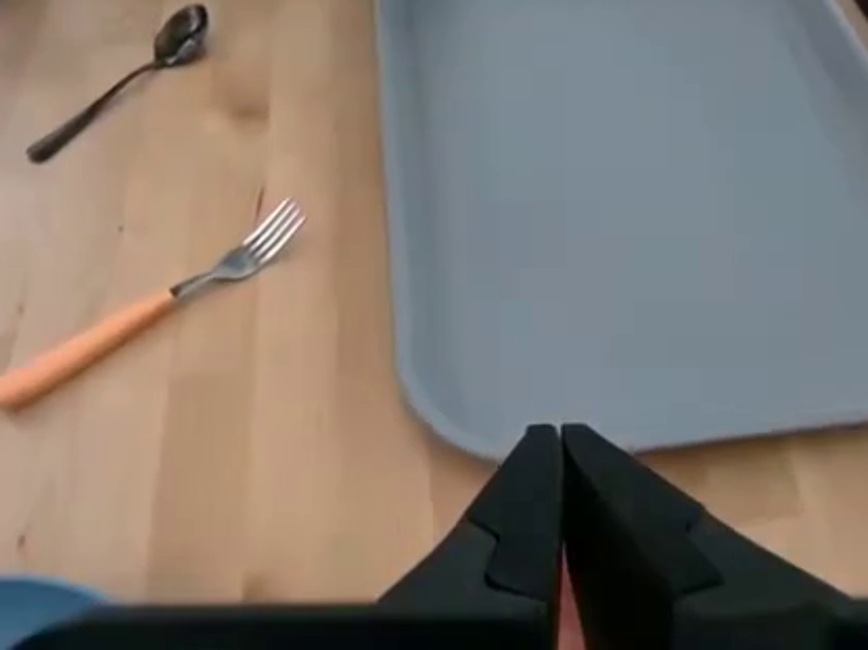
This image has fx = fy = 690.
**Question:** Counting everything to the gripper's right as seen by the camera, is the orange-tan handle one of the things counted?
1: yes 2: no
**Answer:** 2

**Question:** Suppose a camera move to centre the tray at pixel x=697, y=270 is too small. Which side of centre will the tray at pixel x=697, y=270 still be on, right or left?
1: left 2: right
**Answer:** 2

